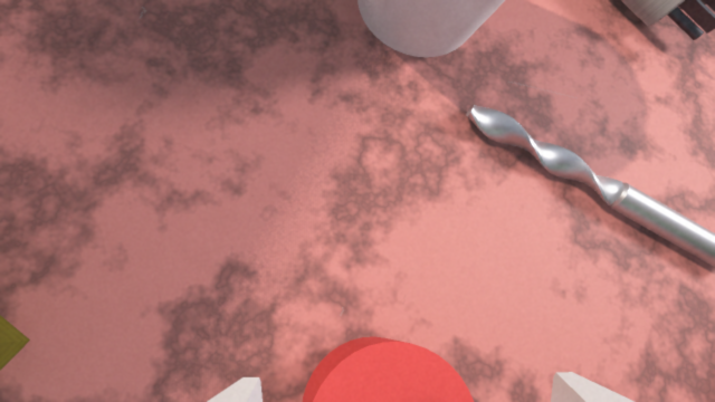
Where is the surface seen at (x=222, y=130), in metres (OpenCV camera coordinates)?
(-0.049, -0.026, 0.158)

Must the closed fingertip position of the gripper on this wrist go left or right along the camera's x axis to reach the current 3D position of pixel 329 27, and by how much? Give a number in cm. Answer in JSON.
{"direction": "left", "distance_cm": 2.3}

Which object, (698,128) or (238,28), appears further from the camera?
(698,128)

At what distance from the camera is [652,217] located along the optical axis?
0.546 feet

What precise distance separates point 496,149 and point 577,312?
6.8 centimetres

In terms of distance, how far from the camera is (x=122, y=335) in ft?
0.45

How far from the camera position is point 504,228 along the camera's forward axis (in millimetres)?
166

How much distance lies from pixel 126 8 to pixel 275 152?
0.260 feet

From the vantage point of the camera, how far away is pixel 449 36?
6.44 inches

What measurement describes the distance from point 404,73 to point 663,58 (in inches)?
4.89

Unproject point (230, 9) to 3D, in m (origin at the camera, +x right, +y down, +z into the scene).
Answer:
(-0.050, -0.075, 0.171)

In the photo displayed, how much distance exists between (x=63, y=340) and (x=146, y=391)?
30 mm

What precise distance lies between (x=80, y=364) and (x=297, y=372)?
6.5cm

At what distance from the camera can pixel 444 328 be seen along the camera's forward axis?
0.15 meters

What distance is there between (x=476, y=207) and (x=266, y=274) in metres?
0.08

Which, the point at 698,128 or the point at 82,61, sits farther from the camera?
the point at 698,128

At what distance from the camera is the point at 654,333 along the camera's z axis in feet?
0.54

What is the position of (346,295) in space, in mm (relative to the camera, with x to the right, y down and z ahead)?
(-4, 33, 150)

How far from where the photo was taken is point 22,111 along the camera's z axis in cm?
14.9

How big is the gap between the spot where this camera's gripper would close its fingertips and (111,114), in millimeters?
134

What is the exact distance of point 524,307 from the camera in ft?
0.52

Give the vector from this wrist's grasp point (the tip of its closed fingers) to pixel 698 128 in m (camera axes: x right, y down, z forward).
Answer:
(0.140, -0.078, 0.089)

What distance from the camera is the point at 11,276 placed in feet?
0.44
